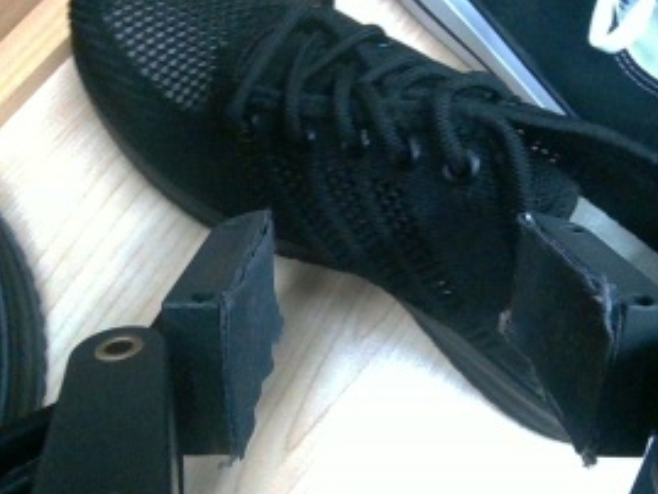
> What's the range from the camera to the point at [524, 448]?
210 millimeters
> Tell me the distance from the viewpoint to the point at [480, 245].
136 millimeters
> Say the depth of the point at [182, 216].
226 millimeters
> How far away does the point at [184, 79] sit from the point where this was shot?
178 millimeters
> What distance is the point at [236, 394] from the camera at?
80 millimeters
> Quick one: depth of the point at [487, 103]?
129 millimeters
